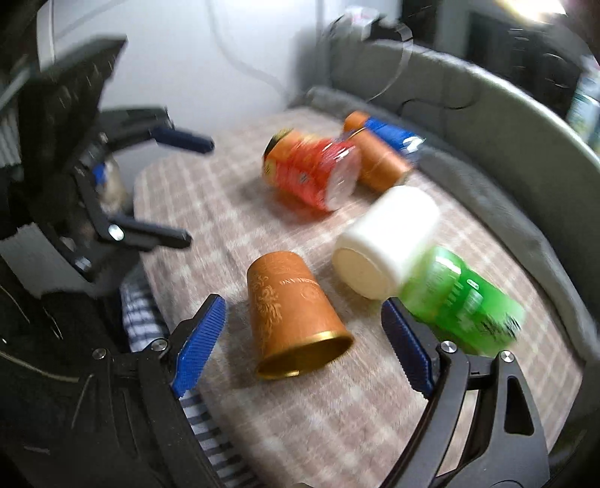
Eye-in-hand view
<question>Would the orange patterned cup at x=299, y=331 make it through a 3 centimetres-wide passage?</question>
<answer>no</answer>
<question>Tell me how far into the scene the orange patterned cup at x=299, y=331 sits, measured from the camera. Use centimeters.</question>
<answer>Seen from the camera, the orange patterned cup at x=299, y=331 lies at a depth of 12.6 centimetres.</answer>
